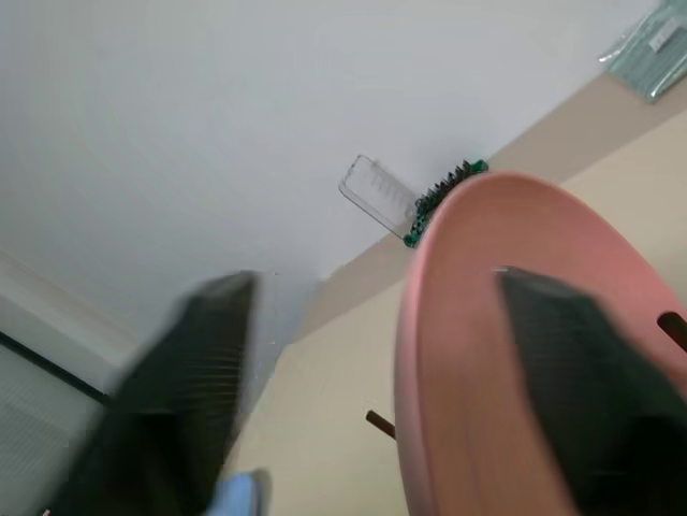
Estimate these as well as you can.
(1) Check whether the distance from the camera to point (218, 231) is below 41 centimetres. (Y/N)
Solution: N
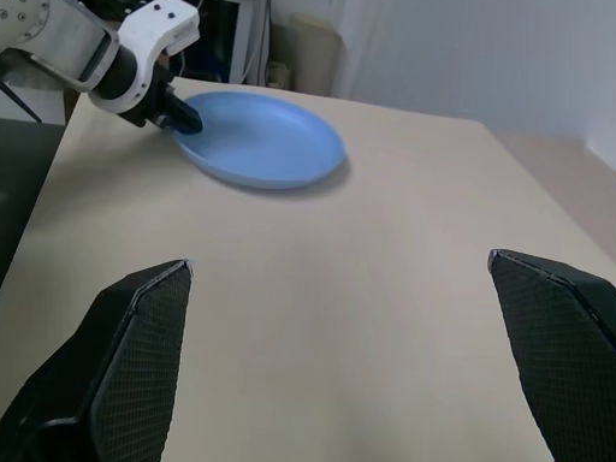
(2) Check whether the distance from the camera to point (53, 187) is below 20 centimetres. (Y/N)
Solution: N
